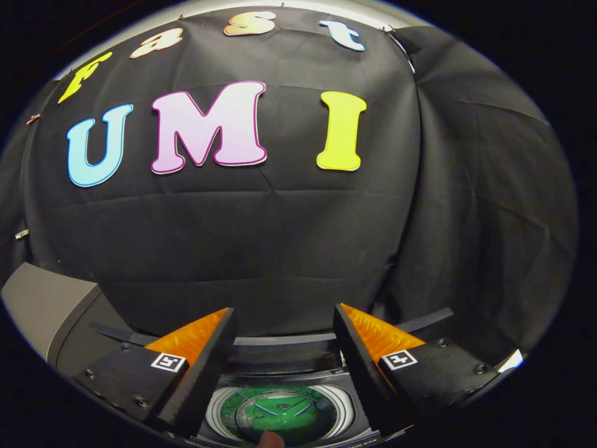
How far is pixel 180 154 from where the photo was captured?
1.667 feet

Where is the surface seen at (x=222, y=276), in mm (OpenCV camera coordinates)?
(-266, 212, 664)

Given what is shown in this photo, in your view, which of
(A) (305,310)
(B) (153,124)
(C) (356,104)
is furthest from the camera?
(A) (305,310)

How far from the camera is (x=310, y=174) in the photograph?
2.040 feet

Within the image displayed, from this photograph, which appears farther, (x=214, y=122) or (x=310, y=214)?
(x=310, y=214)

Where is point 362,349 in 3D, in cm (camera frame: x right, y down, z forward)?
(3.6, 7.6, 8.5)

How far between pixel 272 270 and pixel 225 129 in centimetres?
56.0

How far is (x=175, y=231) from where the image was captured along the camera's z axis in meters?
0.578

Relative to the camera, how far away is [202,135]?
0.504m

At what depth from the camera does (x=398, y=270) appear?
79.0 cm

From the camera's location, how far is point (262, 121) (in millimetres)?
531

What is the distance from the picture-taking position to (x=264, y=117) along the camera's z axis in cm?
52.9

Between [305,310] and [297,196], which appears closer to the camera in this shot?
[297,196]

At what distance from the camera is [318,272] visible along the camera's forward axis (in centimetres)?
74.4

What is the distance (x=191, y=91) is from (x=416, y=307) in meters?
1.213

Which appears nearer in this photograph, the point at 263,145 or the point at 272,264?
the point at 263,145

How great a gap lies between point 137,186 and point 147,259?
0.300 m

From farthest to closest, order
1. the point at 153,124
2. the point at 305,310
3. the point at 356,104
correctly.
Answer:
the point at 305,310
the point at 356,104
the point at 153,124

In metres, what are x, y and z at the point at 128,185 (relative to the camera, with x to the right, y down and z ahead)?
(-0.549, -0.156, 0.480)

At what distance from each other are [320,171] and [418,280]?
613 millimetres

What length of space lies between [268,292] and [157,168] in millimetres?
638

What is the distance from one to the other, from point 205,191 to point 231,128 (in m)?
0.233

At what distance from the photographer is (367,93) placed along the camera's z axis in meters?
0.560
